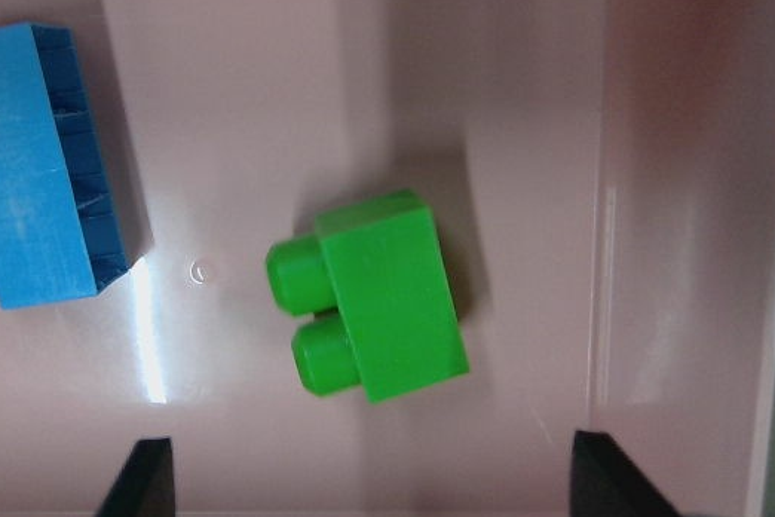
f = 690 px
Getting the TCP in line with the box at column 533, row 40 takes seven centimetres right and eleven centimetres up.
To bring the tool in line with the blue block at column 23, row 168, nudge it left.
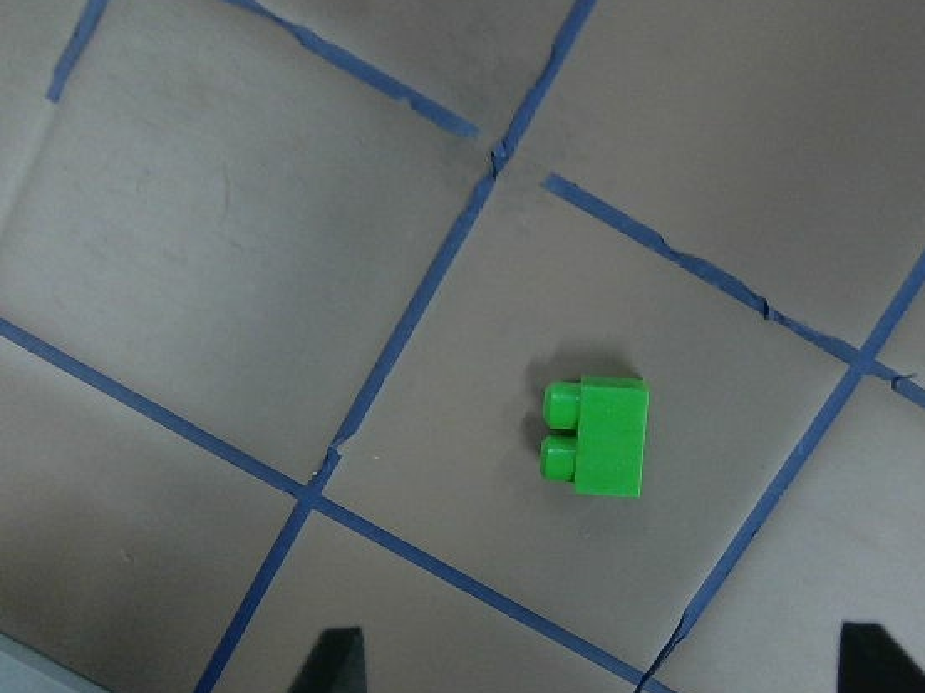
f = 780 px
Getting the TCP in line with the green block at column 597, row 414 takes two centimetres right and zero centimetres up.
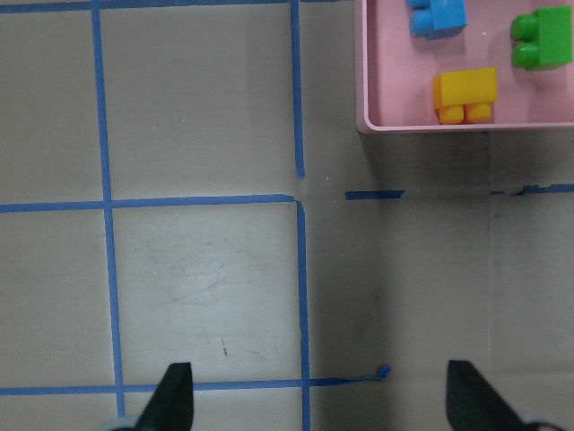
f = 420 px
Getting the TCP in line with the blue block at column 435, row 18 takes fifteen centimetres right and twenty-four centimetres up.
